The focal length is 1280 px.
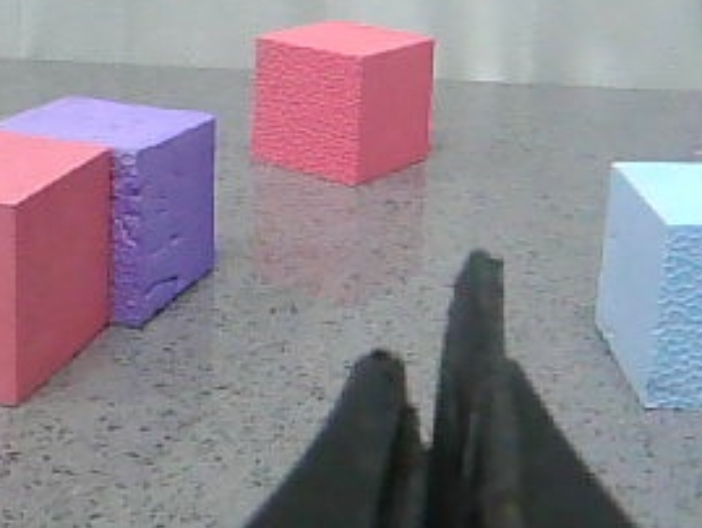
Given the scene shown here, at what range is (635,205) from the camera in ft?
1.29

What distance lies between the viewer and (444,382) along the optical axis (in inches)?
4.84

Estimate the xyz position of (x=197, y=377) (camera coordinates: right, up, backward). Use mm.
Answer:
(-46, -34, -396)

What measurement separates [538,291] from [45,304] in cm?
17.8

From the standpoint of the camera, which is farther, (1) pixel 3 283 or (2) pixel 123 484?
(1) pixel 3 283

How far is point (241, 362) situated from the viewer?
1.332 ft

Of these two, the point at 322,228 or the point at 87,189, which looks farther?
the point at 322,228

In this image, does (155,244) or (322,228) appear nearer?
(155,244)

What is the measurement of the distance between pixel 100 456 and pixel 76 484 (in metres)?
0.01

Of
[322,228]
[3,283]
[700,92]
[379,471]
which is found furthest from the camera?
[700,92]

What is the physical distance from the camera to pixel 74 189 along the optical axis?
0.39 m

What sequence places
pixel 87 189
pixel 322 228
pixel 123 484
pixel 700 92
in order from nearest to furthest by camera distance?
1. pixel 123 484
2. pixel 87 189
3. pixel 322 228
4. pixel 700 92

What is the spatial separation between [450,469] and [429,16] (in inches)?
27.41

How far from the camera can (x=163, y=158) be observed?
16.69 inches

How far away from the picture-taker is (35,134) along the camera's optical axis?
1.369 feet

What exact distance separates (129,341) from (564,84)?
0.45 m

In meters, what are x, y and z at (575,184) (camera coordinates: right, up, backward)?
(0.105, 0.037, -0.593)

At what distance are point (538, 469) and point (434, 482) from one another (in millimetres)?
23

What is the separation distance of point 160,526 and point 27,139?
0.14 m

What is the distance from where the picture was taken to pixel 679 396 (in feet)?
1.25

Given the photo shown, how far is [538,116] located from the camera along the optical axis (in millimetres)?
710

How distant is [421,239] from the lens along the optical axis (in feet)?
1.70

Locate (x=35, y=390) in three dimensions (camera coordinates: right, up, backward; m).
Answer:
(-0.091, -0.036, -0.386)
